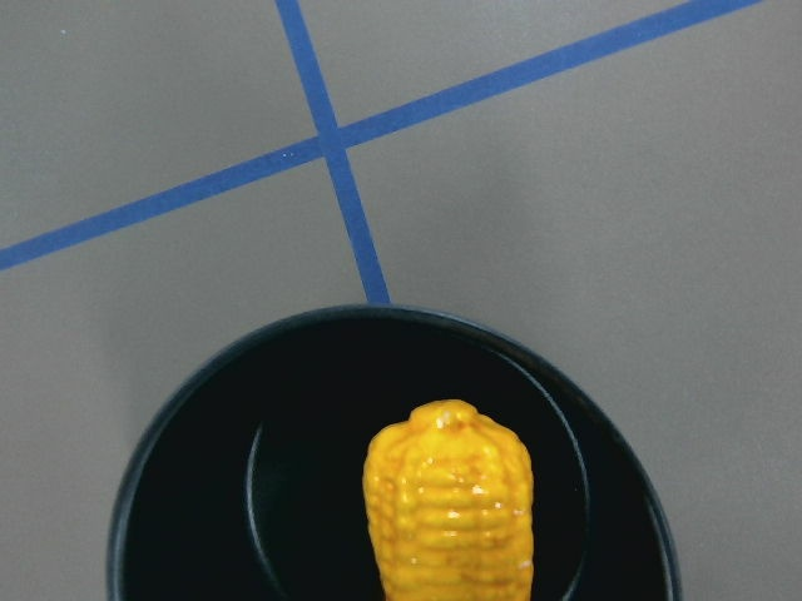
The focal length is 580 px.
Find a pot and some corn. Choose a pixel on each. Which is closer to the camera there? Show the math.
Pot: at (251, 501), depth: about 25.0 cm
Corn: at (449, 513), depth: about 16.7 cm
Depths: 16.7 < 25.0
Answer: corn
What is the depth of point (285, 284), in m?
0.265
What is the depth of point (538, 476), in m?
0.240
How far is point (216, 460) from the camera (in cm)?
23.4
